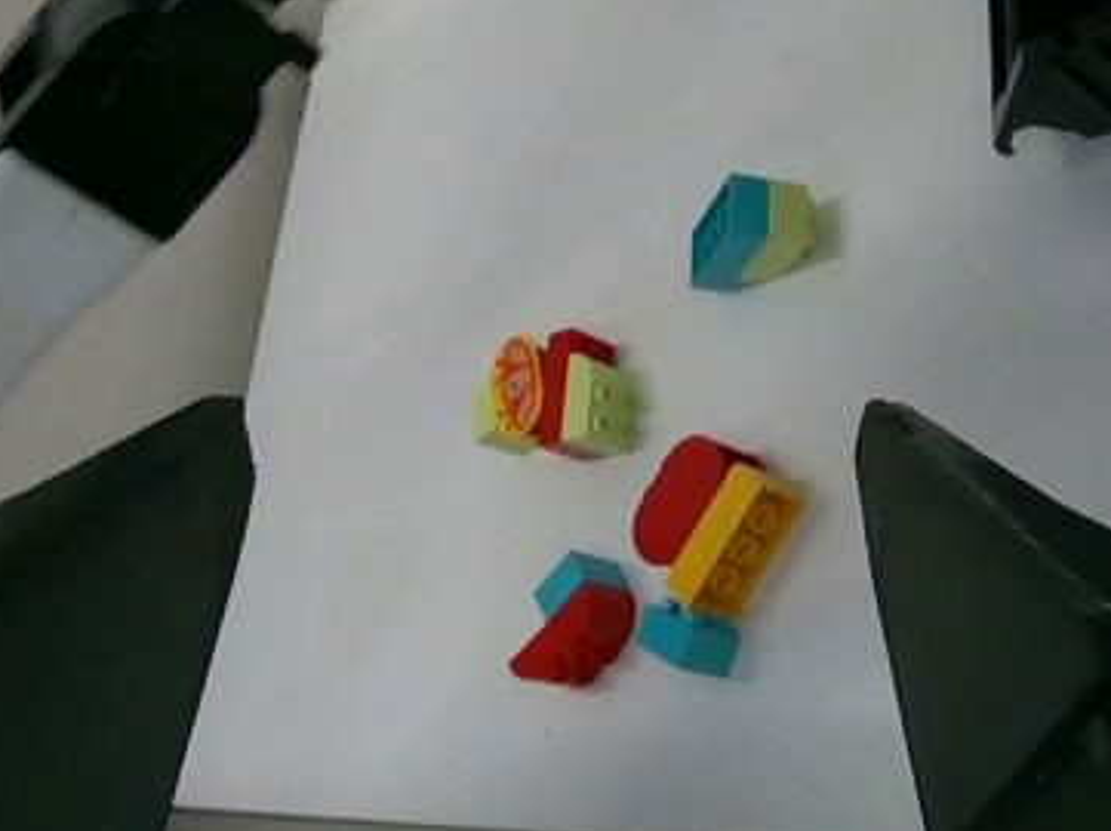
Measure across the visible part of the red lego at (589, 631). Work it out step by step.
True size ≈ 6.0 cm
Edges: (539, 682), (628, 593)
Size in the image = √((628 − 539)² + (682 − 593)²) = 126 px
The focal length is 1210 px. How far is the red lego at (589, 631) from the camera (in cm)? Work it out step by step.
Depth = focal length × true size ÷ size in the image = 1210 × 6.0 ÷ 126 = 57.6 cm
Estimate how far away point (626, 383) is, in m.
0.631
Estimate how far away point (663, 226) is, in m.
0.662
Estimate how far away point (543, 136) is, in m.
0.782
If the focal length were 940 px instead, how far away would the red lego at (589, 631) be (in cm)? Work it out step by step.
Depth = focal length × true size ÷ size in the image = 940 × 6.0 ÷ 126 = 44.8 cm
